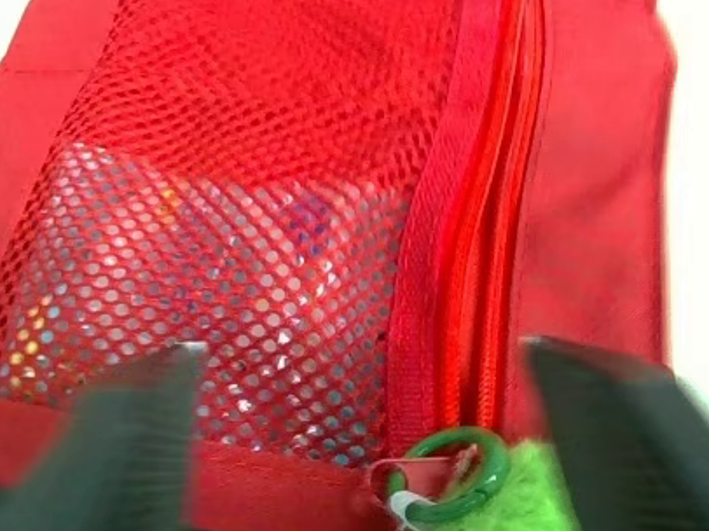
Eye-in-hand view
Prompt: From the camera, how far is the surface at [264, 362] in inches?
Response: Approx. 6.2 in

Prompt: From the camera, how far is the surface at [688, 261] in inches?
Response: Approx. 7.0 in

Prompt: From the camera, how far is the surface at [697, 16] in inches?
Response: Approx. 8.7 in

Prompt: From the camera, how far is the surface at [393, 395] in inches?
Response: Approx. 6.0 in

Prompt: From the camera, how far is the surface at [641, 198] in inches?
Response: Approx. 7.1 in

Prompt: From the camera, how far is the surface at [372, 364] in inches?
Response: Approx. 6.2 in

Prompt: How far into the scene is the surface at [447, 109], counting from the camera in inches?
Response: Approx. 7.3 in

Prompt: how far is it the surface at [697, 16] to the surface at [372, 364]
Give it in inches.
Response: Approx. 6.1 in

